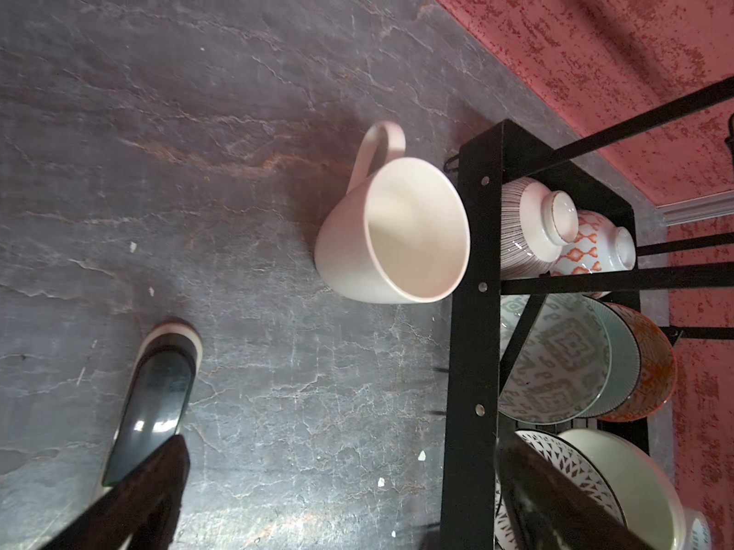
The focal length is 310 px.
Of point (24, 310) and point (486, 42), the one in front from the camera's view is point (24, 310).
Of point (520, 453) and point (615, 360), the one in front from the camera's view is point (520, 453).
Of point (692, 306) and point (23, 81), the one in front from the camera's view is point (23, 81).
